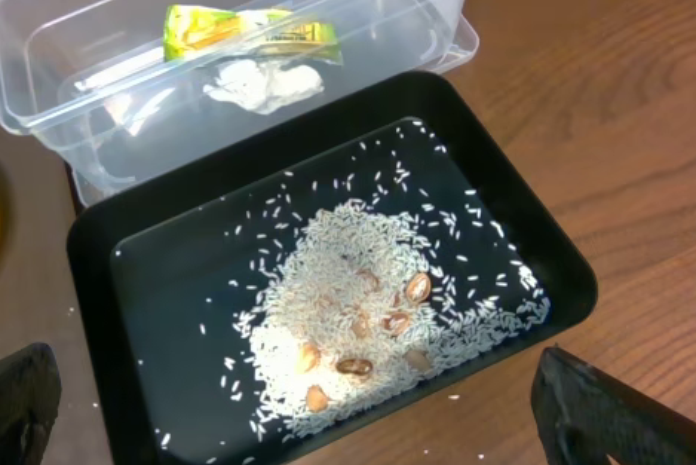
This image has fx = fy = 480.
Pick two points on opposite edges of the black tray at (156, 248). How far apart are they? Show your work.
Real span ≈ 27.2 cm
Opposite edges: (95, 375), (528, 187)
Apparent span = √((528 - 95)² + (375 - 187)²) = 472 px
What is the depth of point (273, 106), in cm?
35.0
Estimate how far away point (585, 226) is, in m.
0.298
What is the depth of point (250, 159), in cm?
33.0
